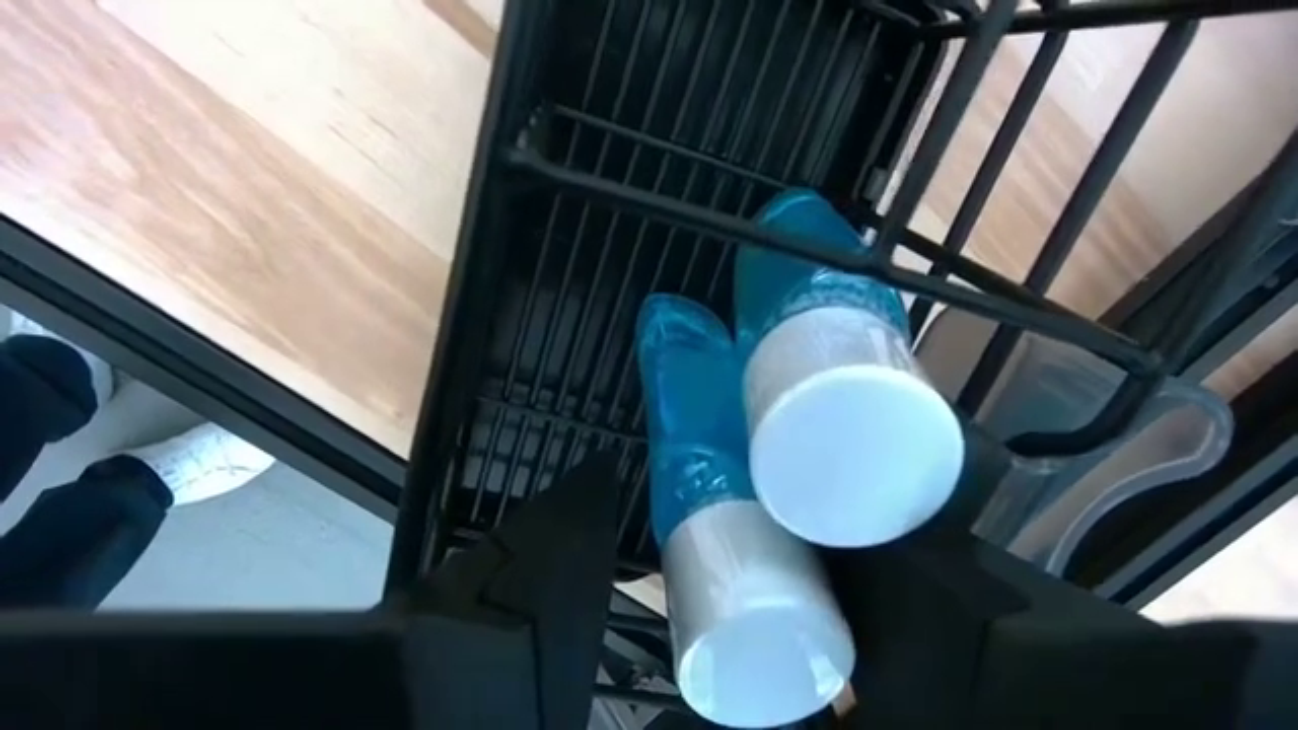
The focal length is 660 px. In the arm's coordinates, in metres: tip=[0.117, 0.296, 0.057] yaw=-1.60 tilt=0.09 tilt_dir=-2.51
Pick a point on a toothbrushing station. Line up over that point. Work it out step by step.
Toothbrushing station: at (607, 264)
Spot straight below the gripper: (713, 479)
Error right in the image ≈ -0.018 m
Error up in the image ≈ 0.019 m
Image right, in the arm's axes = (cos(yaw), sin(yaw)) = (cos(-1.60), sin(-1.60)) = (-0.029, -1.000)
Image up, in the arm's axes = (-sin(yaw), cos(yaw)) = (1.000, -0.029)
Move = error right · image right + error up · image up = -0.018 · (-0.029, -1.000) + 0.019 · (1.000, -0.029) = (0.020, 0.017) m
Target = tip + move = (0.117, 0.296) + (0.020, 0.017) = (0.137, 0.313) m
Length of the move = √(0.020² + 0.017²) = 0.026 m
Lined up before the move (within 0.02 m)? 0.026 ≥ 0.02, so no
